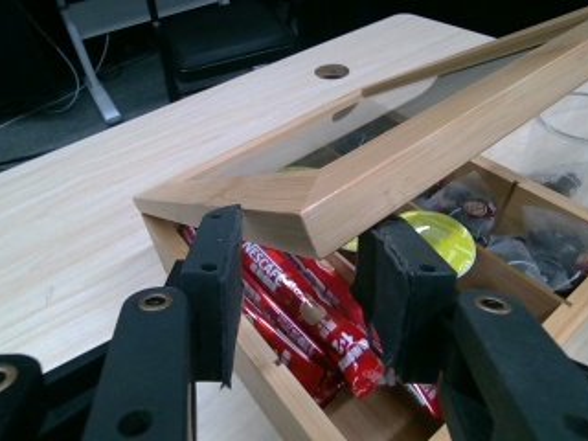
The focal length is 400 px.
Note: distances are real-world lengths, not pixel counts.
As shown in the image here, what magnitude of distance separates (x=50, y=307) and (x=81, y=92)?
2.00 m

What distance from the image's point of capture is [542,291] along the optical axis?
22.5 cm

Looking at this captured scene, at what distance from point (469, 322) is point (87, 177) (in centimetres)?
45.2

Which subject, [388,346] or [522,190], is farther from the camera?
[522,190]

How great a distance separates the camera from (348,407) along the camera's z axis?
24.9 centimetres

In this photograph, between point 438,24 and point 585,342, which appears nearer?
point 585,342

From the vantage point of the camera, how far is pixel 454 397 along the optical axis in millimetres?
71

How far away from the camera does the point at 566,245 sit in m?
0.26

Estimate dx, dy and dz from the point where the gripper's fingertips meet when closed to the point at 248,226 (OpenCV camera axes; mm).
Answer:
(-16, -6, 8)

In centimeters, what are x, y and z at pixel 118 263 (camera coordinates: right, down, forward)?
(-15.5, 3.8, 34.2)

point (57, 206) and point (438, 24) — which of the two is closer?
point (57, 206)

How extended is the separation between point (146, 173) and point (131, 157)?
0.04 metres

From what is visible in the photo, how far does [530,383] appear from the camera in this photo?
53 millimetres

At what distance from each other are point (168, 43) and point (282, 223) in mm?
1297

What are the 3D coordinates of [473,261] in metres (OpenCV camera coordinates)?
(0.101, 0.024, 0.233)

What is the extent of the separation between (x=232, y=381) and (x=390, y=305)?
0.22 m

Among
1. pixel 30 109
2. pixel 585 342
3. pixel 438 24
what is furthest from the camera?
pixel 30 109

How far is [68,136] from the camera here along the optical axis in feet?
5.48

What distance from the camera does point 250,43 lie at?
3.919 feet

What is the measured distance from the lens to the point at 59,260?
346mm

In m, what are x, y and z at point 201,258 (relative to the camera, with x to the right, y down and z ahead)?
(-0.018, 0.007, 0.078)

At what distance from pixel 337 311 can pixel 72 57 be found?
2.19 metres

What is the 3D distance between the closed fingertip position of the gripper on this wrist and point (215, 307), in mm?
44

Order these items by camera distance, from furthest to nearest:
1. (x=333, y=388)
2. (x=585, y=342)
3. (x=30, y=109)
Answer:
(x=30, y=109) → (x=585, y=342) → (x=333, y=388)

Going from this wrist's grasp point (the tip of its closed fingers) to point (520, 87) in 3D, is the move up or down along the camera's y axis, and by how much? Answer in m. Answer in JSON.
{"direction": "up", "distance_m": 0.051}

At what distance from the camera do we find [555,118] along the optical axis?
33.3 centimetres

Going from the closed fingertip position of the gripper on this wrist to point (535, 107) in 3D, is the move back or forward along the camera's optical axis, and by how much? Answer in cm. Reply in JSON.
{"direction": "forward", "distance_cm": 3.0}
